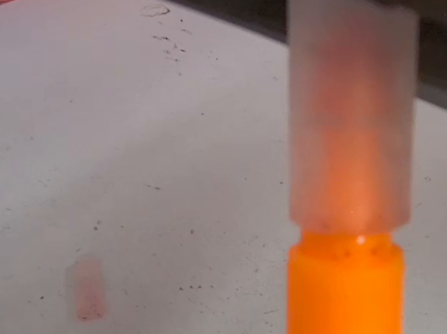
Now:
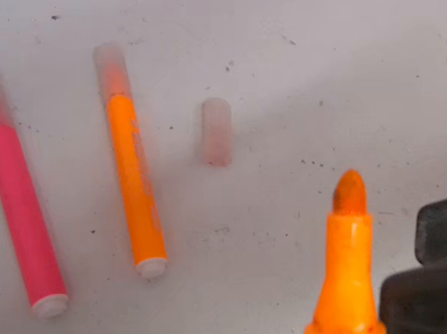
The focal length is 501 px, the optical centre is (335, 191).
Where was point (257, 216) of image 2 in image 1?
out of view
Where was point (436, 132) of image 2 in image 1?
hidden
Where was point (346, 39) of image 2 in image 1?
[208, 171]
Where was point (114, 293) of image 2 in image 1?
out of view
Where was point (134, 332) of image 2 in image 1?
out of view
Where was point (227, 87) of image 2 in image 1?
[96, 244]
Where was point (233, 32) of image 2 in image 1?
[98, 195]
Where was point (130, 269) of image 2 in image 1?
out of view
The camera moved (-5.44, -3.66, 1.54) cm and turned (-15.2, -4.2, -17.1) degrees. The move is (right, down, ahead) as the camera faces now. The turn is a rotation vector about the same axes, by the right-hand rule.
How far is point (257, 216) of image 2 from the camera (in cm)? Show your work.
In image 1: out of view, so can't triangulate
Depth ≈ 28.3 cm
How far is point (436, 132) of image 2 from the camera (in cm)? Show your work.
In image 1: hidden, so can't triangulate
Depth ≈ 33.5 cm
